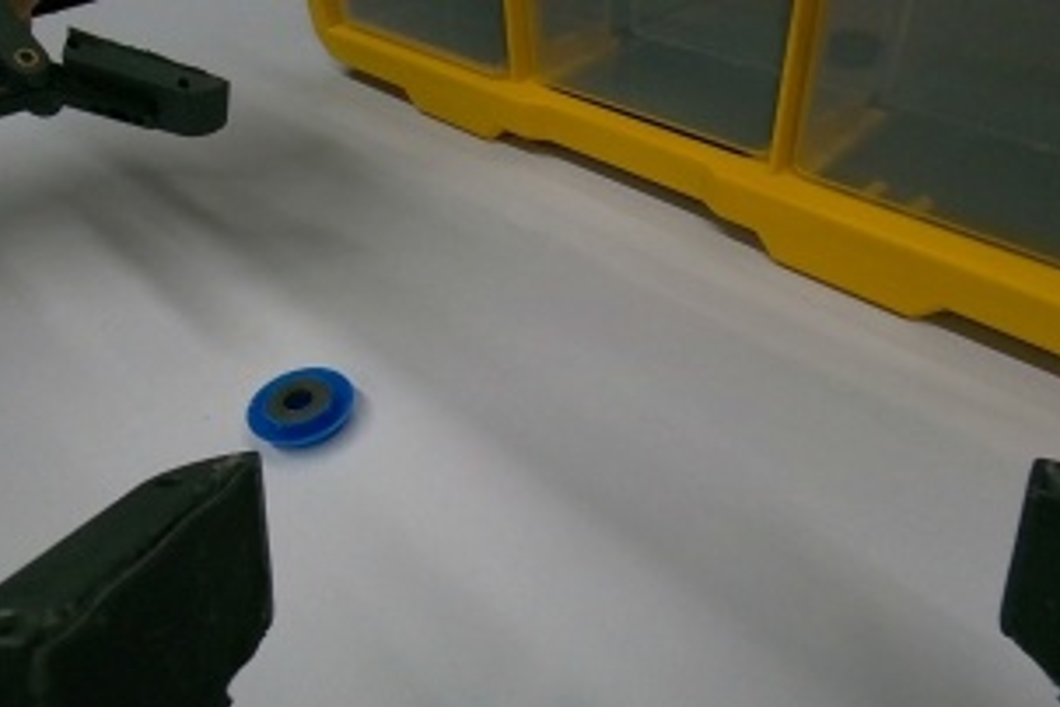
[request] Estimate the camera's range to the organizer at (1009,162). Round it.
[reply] 20 centimeters
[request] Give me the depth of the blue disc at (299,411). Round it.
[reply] 22 centimeters
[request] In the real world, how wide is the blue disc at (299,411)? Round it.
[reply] 3 centimeters
